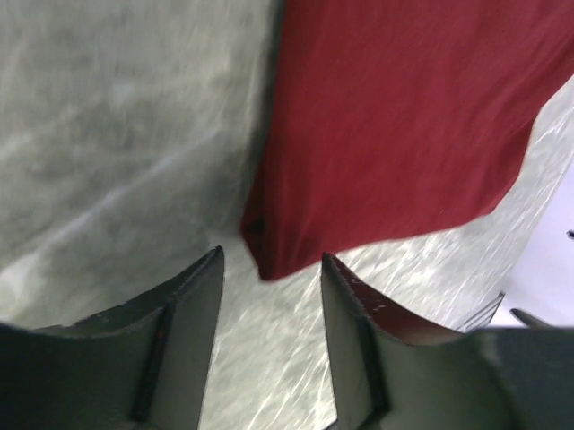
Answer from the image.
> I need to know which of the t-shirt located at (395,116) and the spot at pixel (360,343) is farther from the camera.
The t-shirt located at (395,116), it's more distant.
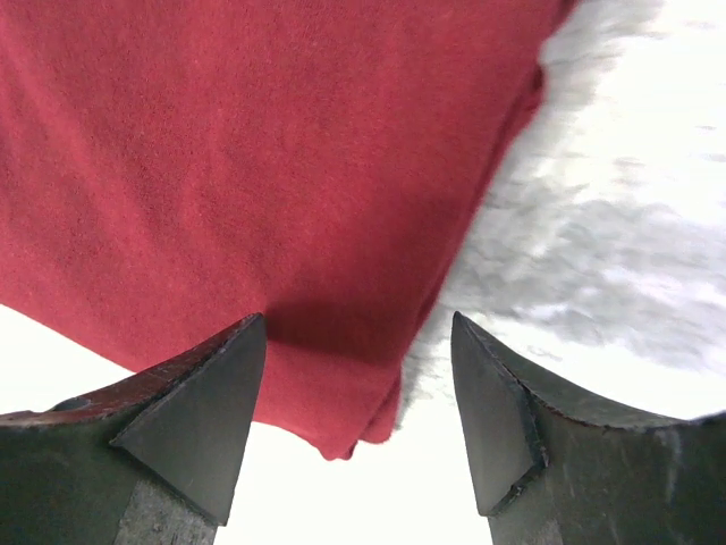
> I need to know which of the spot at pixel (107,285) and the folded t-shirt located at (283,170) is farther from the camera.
The spot at pixel (107,285), it's more distant.
